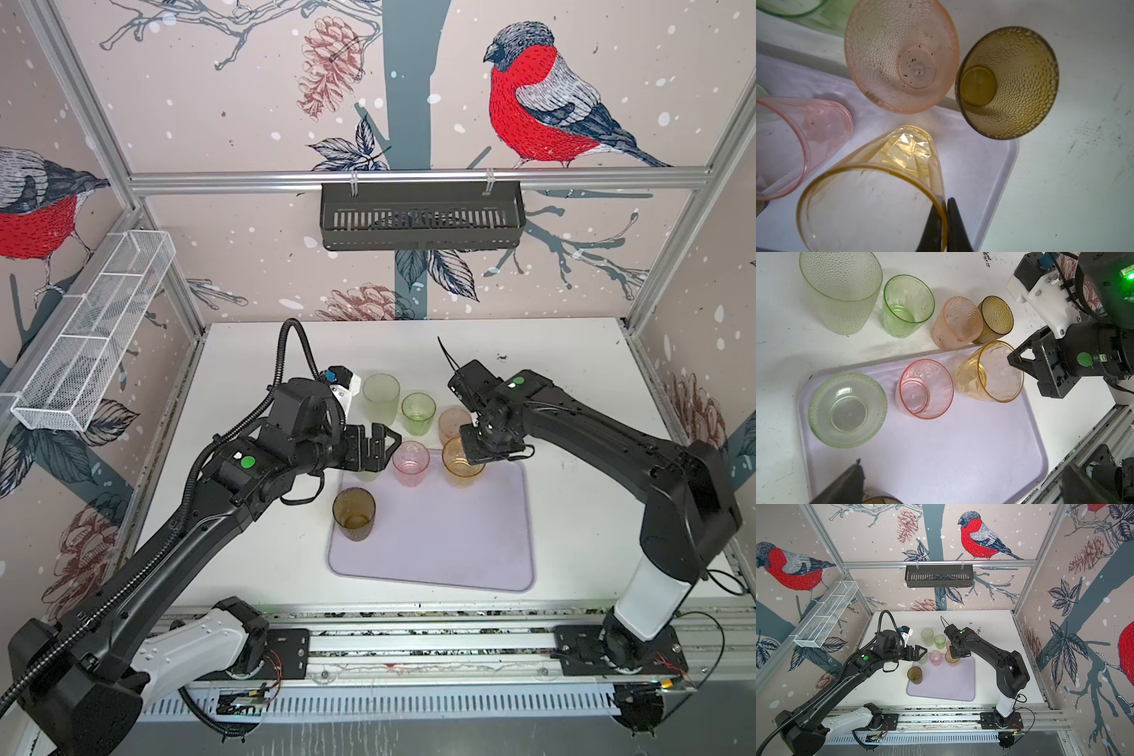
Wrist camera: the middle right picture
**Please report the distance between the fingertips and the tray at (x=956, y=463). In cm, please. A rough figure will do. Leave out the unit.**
26

